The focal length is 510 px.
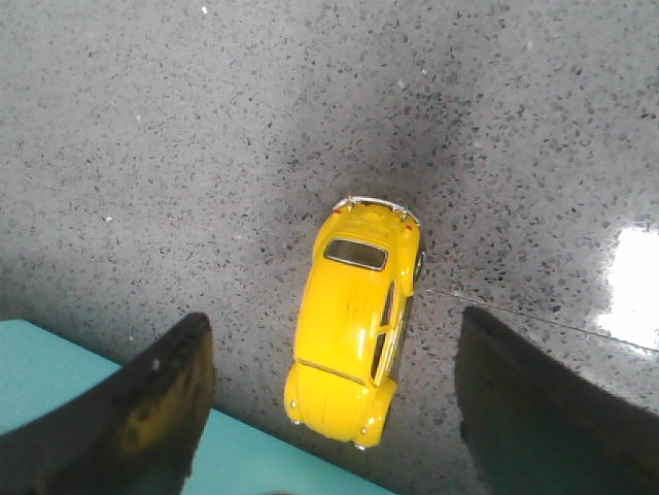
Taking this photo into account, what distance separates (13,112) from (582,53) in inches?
12.33

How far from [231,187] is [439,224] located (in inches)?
4.25

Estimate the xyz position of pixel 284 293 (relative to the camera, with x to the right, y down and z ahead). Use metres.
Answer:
(-0.023, 0.033, 0.253)

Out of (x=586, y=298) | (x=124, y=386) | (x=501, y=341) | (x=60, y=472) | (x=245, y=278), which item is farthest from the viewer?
(x=245, y=278)

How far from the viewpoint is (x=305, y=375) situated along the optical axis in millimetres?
213

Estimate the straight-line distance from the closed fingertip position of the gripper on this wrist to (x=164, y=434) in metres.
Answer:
0.04

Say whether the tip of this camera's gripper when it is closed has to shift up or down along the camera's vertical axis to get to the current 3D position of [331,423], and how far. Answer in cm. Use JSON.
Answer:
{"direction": "down", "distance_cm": 5.0}

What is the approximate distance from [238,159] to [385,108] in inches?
3.13

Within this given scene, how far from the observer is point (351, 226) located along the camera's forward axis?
21.5 centimetres

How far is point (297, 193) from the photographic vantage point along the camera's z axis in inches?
9.84

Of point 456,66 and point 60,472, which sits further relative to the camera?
point 456,66

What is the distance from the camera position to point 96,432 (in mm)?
63

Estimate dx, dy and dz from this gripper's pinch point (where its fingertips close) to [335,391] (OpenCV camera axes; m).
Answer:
(0.002, 0.035, 0.093)

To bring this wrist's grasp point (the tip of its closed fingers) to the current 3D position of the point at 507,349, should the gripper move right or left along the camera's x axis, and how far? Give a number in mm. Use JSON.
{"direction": "right", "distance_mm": 33}

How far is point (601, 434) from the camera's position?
6.6cm

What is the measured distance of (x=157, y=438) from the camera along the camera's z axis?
8.2cm

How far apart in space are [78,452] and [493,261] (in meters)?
0.19

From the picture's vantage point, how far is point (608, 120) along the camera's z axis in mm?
206

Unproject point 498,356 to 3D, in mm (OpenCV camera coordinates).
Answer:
(30, 23, 91)

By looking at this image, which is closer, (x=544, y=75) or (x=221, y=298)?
(x=544, y=75)

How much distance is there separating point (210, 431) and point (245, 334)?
4.8cm

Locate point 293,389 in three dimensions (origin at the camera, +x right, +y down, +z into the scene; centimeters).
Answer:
(-1.6, 7.1, 22.3)

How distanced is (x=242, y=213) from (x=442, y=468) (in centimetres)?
15.2

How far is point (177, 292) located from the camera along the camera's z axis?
0.27 metres

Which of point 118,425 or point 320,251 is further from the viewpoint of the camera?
point 320,251

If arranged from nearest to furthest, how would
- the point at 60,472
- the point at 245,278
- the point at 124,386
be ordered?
the point at 60,472, the point at 124,386, the point at 245,278

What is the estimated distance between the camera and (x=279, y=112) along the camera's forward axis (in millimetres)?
253
